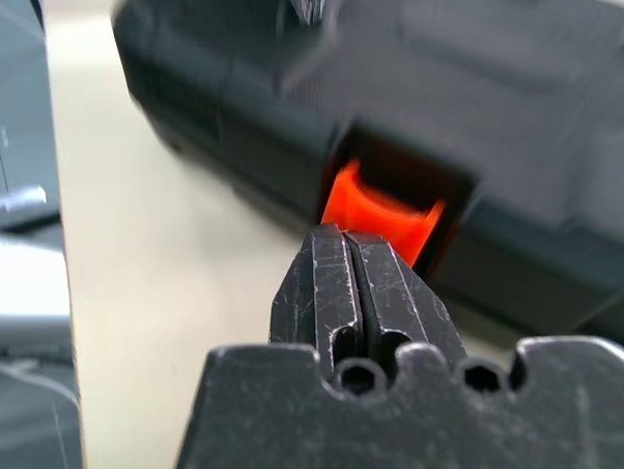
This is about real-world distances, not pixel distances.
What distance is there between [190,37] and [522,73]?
0.343 feet

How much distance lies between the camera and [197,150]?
0.480 feet

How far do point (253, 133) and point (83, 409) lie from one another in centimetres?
9.8

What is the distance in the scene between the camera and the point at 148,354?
133 mm

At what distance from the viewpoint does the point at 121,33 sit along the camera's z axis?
13.4 centimetres

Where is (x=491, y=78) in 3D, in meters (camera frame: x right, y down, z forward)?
(0.055, -0.048, 0.125)

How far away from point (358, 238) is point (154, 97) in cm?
9.3

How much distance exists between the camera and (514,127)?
113 mm

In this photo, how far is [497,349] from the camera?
0.127 meters

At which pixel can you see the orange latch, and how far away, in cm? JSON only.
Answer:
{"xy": [376, 207], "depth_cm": 10.1}

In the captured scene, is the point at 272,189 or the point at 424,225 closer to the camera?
the point at 424,225

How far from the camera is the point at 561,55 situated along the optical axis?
13.4 centimetres

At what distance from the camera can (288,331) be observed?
62 millimetres

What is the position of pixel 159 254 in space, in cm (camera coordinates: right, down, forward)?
(-5.5, 0.7, 14.8)

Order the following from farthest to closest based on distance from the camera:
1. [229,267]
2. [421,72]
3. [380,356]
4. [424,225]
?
[229,267]
[421,72]
[424,225]
[380,356]

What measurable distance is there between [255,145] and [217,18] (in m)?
0.047

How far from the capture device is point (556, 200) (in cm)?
10.0

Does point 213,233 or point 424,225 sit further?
point 213,233
